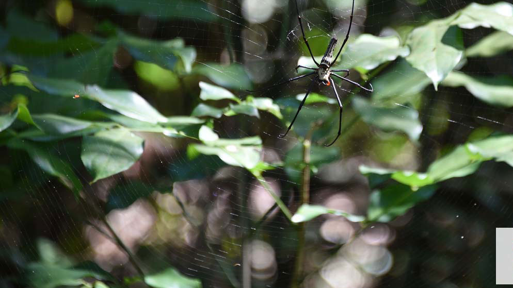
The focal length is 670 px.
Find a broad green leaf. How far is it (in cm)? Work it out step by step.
Location: (102, 96)
Opposite edges: (28, 75), (165, 117)
Size in the image = sqrt((165 - 28)^2 + (117 - 75)^2) = 143 px
Physical size: about 14.0 cm
Distance from the camera = focal length * physical size / size in the image = 670 * 14.0 / 143 = 65.6 cm
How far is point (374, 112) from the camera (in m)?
0.749
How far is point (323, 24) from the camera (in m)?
0.985
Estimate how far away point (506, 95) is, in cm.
77.0
